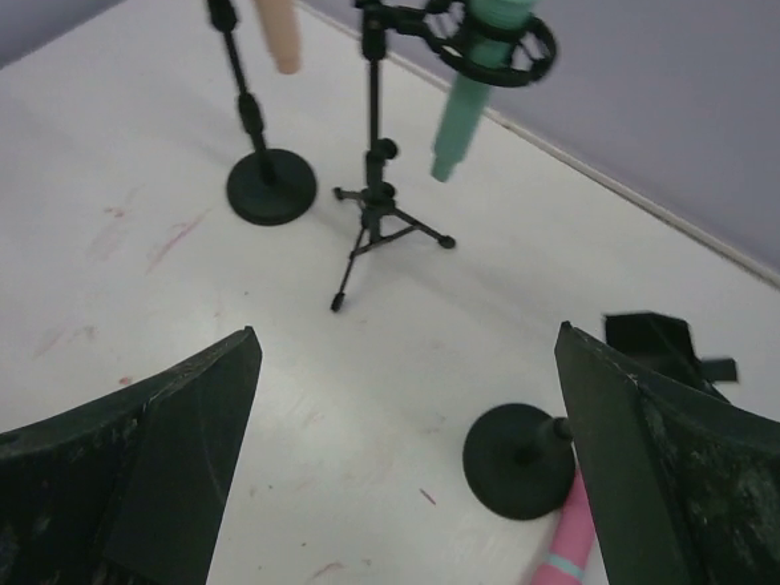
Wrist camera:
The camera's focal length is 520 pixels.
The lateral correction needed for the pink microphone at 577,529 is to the right.
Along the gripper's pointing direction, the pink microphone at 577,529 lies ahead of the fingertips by 3.8 cm.
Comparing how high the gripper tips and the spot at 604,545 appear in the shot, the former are higher.
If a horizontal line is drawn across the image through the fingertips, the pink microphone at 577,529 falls below it.
